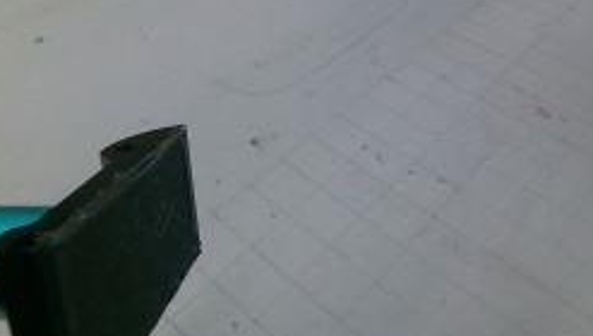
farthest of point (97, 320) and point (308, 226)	point (308, 226)
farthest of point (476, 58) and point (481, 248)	point (476, 58)
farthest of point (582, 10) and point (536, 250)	point (582, 10)
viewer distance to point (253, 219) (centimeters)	22.5
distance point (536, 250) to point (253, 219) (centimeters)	11.7
